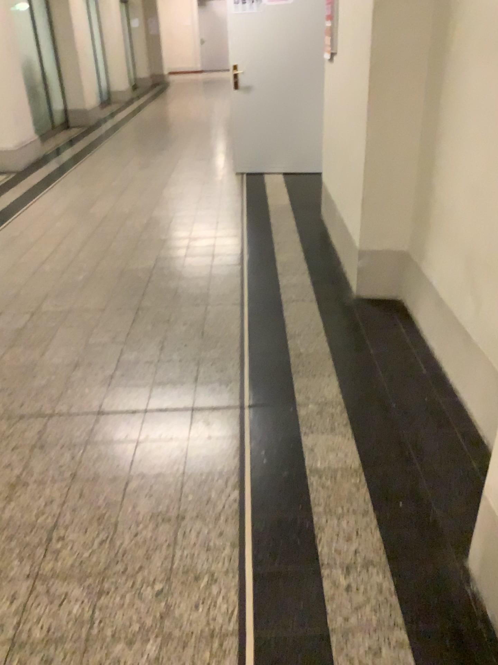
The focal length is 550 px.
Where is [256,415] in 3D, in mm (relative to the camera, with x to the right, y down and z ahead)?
(37, 374, 2297)

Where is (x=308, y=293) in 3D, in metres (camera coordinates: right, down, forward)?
(0.36, -0.19, 3.30)

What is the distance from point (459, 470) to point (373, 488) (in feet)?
1.06

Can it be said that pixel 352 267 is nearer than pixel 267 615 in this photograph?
No

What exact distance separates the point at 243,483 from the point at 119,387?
0.86 m

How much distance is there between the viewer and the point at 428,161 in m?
2.76

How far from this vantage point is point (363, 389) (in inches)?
95.6

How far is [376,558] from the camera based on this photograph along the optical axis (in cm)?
166

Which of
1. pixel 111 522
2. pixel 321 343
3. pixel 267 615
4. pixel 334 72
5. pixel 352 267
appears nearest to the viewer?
pixel 267 615

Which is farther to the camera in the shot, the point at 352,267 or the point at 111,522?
the point at 352,267

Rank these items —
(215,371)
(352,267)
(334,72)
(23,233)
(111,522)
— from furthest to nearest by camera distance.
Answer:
(23,233) → (334,72) → (352,267) → (215,371) → (111,522)

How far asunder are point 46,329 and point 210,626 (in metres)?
2.05

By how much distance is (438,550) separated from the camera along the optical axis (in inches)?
66.0

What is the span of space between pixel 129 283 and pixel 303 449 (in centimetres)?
194

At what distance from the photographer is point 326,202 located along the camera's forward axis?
4.05 meters

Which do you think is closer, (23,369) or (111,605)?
(111,605)

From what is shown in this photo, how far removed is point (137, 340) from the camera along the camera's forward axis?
9.58ft

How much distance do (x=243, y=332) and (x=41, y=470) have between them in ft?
4.09

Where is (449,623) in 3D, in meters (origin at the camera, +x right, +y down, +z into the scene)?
(0.53, 0.79, 1.47)

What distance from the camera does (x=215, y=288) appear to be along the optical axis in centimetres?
346

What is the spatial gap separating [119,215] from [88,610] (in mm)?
3939

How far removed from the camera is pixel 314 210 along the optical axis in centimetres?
480

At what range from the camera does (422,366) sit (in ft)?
8.44
